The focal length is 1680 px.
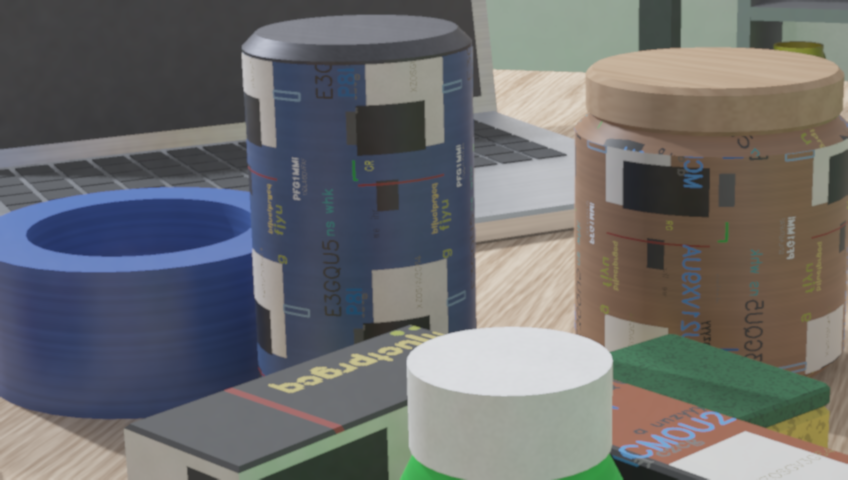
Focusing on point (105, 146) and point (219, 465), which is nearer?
point (219, 465)

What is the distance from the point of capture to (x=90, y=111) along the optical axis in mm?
841

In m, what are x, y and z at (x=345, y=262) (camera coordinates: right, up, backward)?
(-0.022, -0.006, -0.468)

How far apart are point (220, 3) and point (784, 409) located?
486mm

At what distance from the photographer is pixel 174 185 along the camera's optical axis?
77.7cm

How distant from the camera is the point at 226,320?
52.9cm

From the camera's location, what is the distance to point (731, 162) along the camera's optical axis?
508 millimetres

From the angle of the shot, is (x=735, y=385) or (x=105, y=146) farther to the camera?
(x=105, y=146)

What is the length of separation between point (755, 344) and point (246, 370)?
0.161m

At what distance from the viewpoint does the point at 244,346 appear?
1.757 feet

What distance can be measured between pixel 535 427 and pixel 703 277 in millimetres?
294

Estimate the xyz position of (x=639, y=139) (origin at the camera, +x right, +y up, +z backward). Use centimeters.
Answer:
(6.6, 3.1, -52.0)

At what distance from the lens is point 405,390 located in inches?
11.84

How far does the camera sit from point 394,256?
0.468 metres

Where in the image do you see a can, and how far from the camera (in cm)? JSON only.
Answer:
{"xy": [359, 181], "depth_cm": 46.1}

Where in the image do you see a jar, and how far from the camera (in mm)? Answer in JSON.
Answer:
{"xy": [714, 203], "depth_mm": 511}

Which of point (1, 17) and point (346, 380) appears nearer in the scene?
point (346, 380)

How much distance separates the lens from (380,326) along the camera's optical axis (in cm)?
47.3

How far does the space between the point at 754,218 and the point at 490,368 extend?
0.286m
